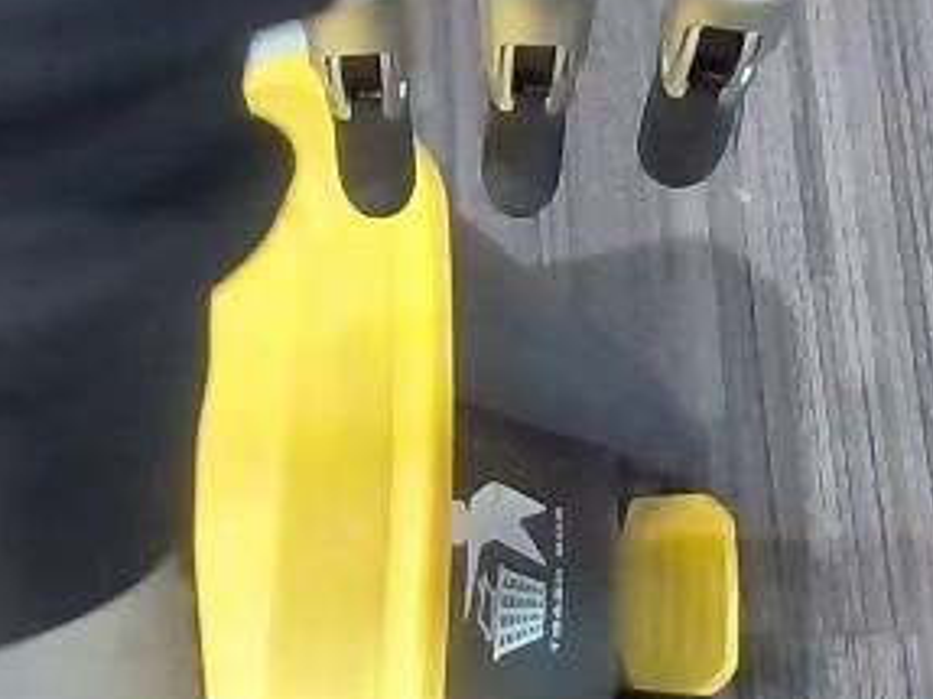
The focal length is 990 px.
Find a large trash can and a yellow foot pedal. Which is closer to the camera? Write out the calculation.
Large trash can: at (505, 560), depth ≈ 36.9 cm
Yellow foot pedal: at (681, 554), depth ≈ 60.6 cm
Depths: 36.9 < 60.6
Answer: large trash can
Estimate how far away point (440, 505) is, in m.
0.284
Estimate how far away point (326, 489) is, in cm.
29.1
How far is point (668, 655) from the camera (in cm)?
60.3
